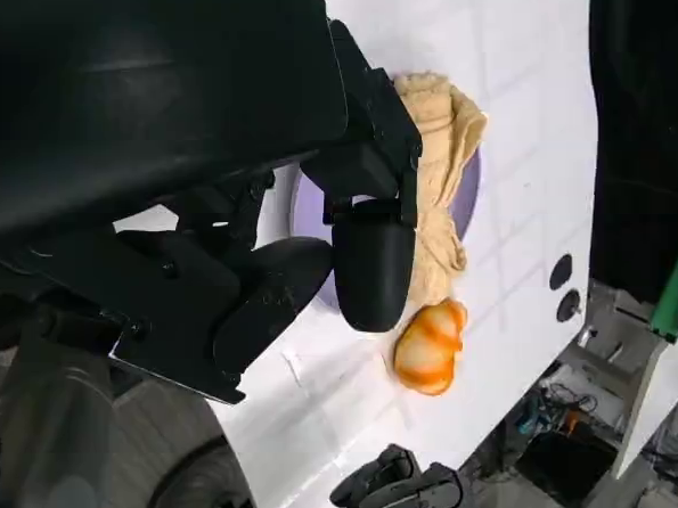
Input: how far away is the towel at x=440, y=181 from the camera in this shot
In metres, please. A rough figure will do.
Output: Close to 0.33 metres.
Input: Guess how far point x=660, y=91 is from the lens. In metres, please. A rough figure will do.
Output: 0.72 metres from the camera.
Input: Check whether point x=500, y=332 lies at a greater depth than point x=489, y=142. (yes/no)
Output: Yes.
Input: From the camera's viewpoint, is point x=364, y=43 closer in than point x=459, y=407? (yes/no)
Output: Yes.
Input: Pick the farther one: point x=395, y=74 or point x=493, y=154.
Output: Point x=493, y=154 is further away.
Input: how far apart point x=489, y=142 and point x=459, y=407
In metres, please. A rough figure will do.
Output: 0.36 metres
Input: The towel at x=440, y=181 is how far from point x=493, y=154? In metres, please. A rough figure will do.
Output: Just about 0.16 metres.
Input: What's the length of the vector from point x=395, y=74 to point x=364, y=43? In metres, please. A rough figure will do.
Output: Roughly 0.04 metres.
